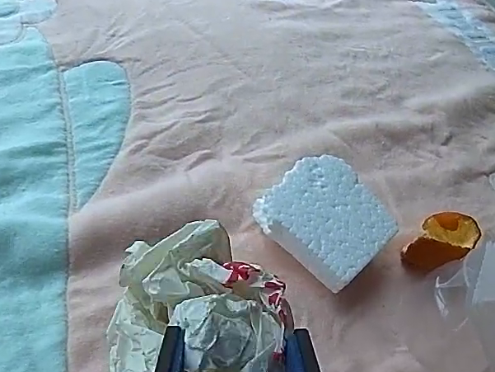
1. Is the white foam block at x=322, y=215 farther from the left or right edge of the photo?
Left
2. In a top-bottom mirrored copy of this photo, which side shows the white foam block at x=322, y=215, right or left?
Right
